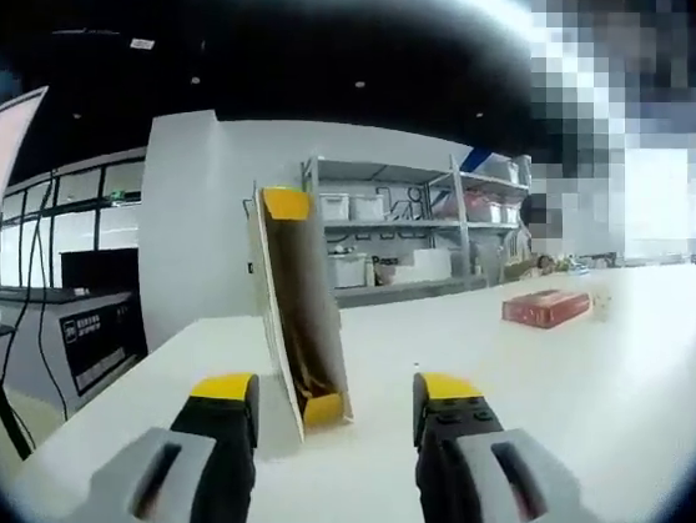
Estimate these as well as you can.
how far between pixel [319, 422] and pixel [397, 459]
(in cm)
Answer:
Roughly 10 centimeters.
I'd like to know which is nearer the camera: pixel [174, 184] or pixel [319, 422].
Answer:
Pixel [319, 422].
At what distance from the camera does pixel [397, 459] appear? (in cm)
Answer:
Roughly 19 centimeters.
farther from camera: pixel [151, 149] than pixel [519, 150]? Return a boolean.
Answer:
False
What distance is there between pixel [414, 210] and pixel [174, 184]? (in cm)
Answer:
Roughly 264 centimeters.
Is pixel [412, 174] less than 170 centimeters away from where the picture was taken? Return a boolean.
Answer:
False
Pixel [519, 150] to pixel [412, 174], how far? (in cm)
Answer:
Roughly 252 centimeters.
